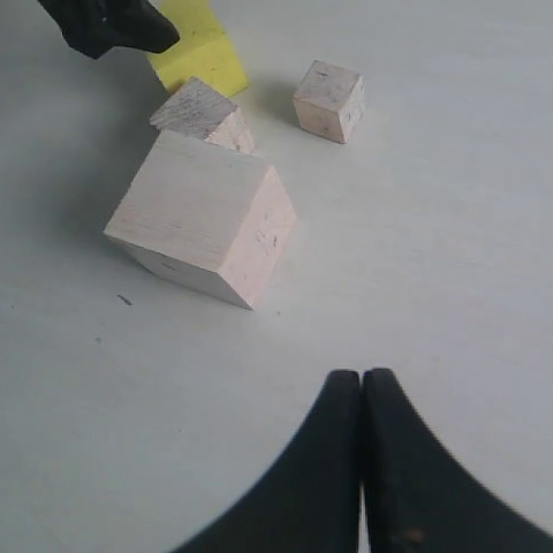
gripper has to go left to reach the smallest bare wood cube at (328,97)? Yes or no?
Yes.

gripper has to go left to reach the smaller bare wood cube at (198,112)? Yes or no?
Yes.

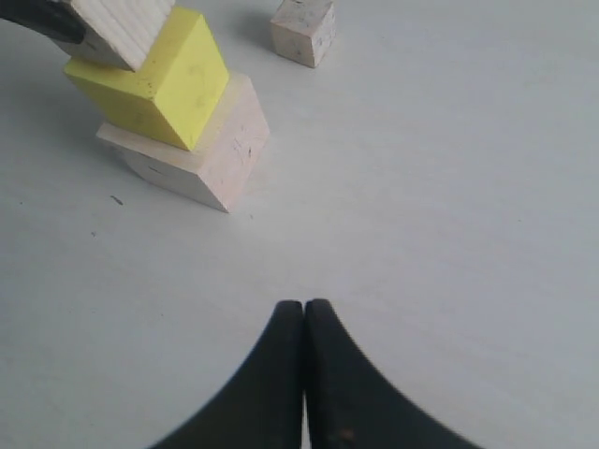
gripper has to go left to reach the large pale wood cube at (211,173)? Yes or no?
Yes.

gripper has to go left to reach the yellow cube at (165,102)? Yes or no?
Yes.

